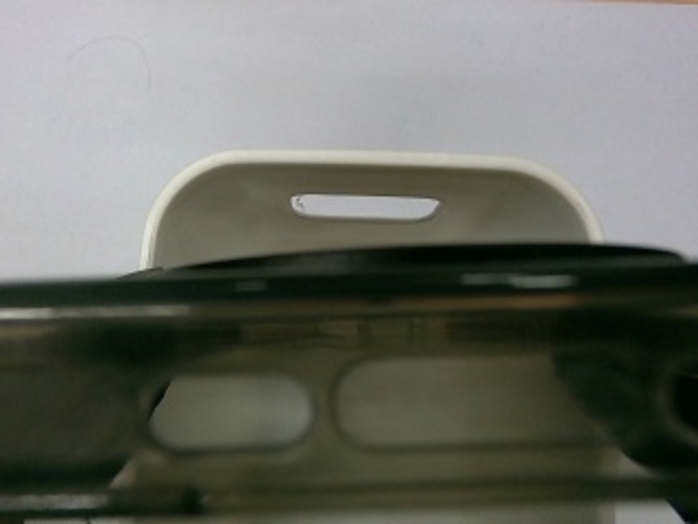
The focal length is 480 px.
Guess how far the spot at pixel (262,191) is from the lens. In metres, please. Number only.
0.119
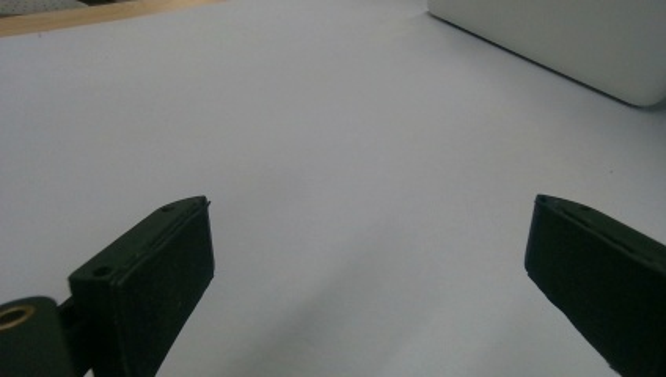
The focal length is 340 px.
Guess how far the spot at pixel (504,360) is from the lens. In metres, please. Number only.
0.148
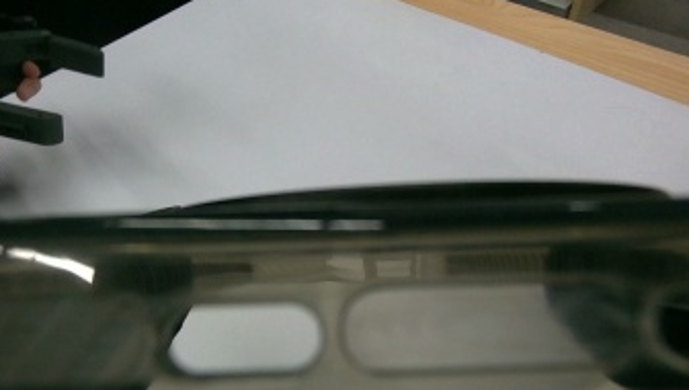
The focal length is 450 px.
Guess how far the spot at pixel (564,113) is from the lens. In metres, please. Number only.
0.374
